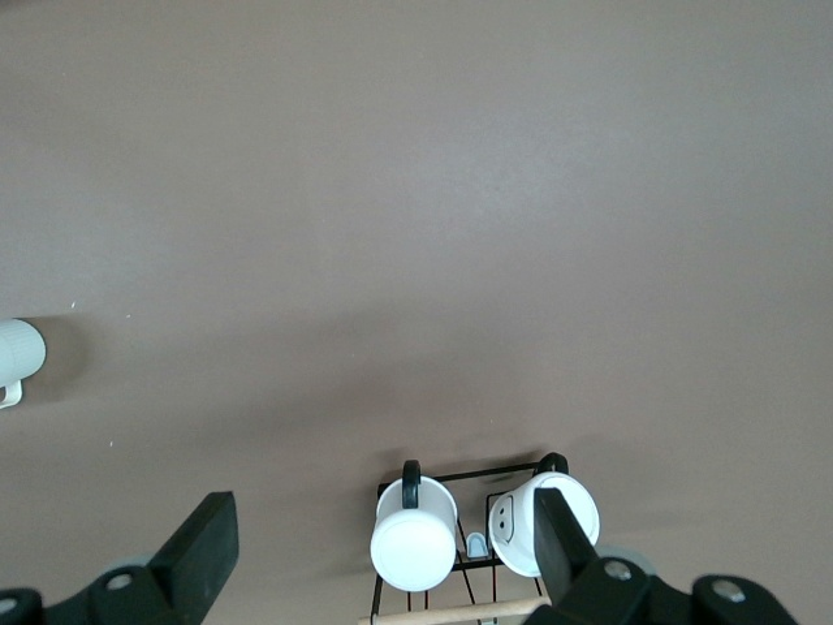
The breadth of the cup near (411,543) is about 8.1 centimeters.
